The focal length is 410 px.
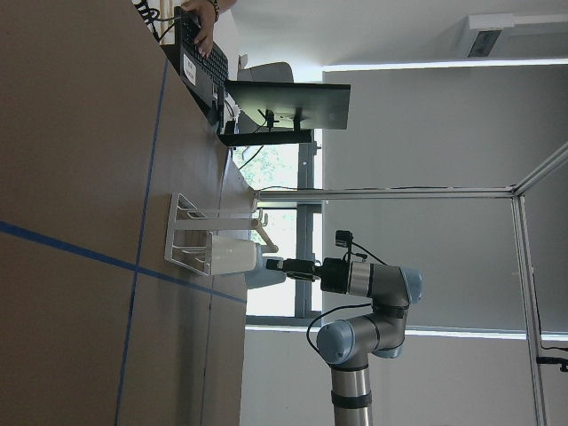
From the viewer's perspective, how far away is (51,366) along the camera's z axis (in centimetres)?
46.6

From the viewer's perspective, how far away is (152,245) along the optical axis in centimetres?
71.7

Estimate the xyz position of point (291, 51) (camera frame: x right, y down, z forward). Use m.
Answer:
(0.047, -1.090, 2.736)

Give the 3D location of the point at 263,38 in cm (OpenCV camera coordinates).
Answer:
(-13.5, -111.8, 260.9)

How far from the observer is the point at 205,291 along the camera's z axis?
99.4 centimetres

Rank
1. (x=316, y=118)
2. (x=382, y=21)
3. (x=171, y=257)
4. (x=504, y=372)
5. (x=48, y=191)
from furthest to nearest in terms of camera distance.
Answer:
(x=382, y=21) → (x=504, y=372) → (x=316, y=118) → (x=171, y=257) → (x=48, y=191)

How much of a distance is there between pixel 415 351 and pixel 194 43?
6.472ft

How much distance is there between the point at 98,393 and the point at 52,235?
0.235m

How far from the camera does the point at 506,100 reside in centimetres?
274.6

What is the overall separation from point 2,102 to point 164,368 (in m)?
0.541

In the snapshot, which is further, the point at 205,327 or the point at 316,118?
the point at 316,118

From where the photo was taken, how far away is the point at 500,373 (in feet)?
7.354

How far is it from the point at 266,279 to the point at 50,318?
0.521 meters

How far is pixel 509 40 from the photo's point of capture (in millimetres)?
2550

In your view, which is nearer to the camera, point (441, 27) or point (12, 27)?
point (12, 27)

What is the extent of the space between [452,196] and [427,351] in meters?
1.251

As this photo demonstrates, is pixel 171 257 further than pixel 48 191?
Yes

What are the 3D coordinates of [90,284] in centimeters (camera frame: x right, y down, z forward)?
(-25.3, 9.0, 54.0)

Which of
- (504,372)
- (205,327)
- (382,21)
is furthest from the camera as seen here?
(382,21)

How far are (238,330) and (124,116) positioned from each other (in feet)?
2.804

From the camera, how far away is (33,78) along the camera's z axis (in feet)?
1.441

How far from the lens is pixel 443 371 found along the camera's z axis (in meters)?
2.281

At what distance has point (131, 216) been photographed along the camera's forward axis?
0.648 m
